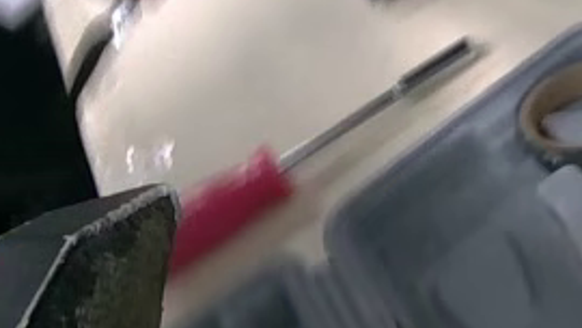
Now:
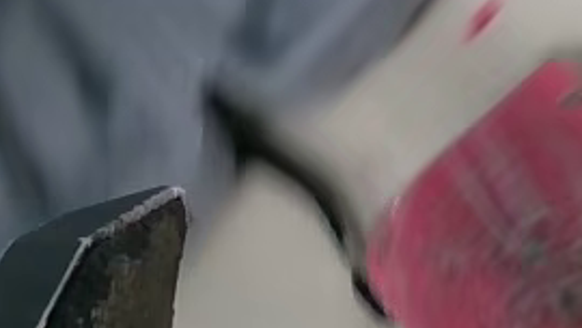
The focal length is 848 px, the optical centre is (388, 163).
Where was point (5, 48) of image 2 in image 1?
out of view
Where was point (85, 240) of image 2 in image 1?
on the gripper
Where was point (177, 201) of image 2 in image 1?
on the gripper
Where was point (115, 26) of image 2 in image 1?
out of view
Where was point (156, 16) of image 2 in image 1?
out of view
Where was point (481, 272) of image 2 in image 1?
out of view
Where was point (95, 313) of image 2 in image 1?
on the gripper
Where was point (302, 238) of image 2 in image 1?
out of view
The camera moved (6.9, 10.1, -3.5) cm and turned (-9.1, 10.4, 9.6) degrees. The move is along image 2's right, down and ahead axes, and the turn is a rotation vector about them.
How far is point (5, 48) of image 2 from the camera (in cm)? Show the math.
In image 1: out of view, so can't triangulate
Depth ~ 25.2 cm
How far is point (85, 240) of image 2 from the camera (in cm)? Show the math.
In image 1: it moves with the camera, so can't triangulate
Depth ~ 7.2 cm
